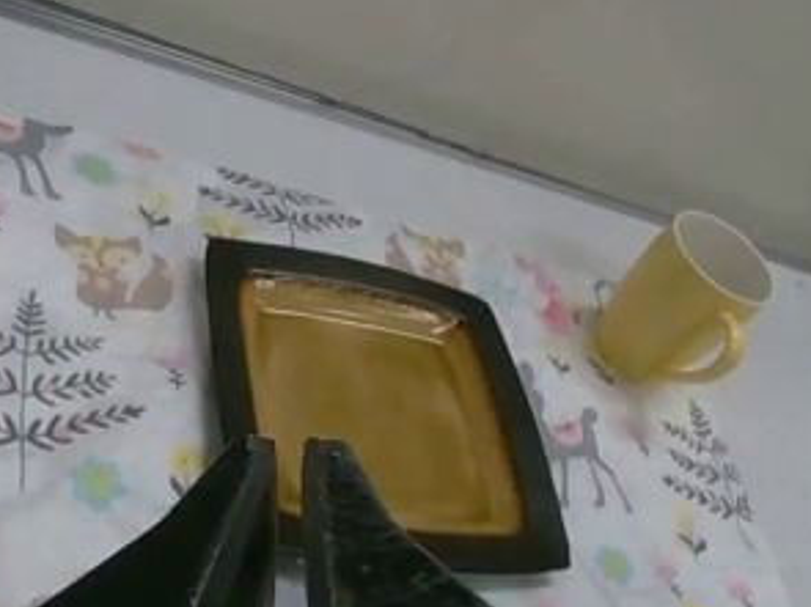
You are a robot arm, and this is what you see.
[INFO] nearer item, the deer-patterned placemat vs the pale yellow cup: the deer-patterned placemat
[INFO] the pale yellow cup breadth: 84 mm
[INFO] the plate z distance from camera: 626 mm
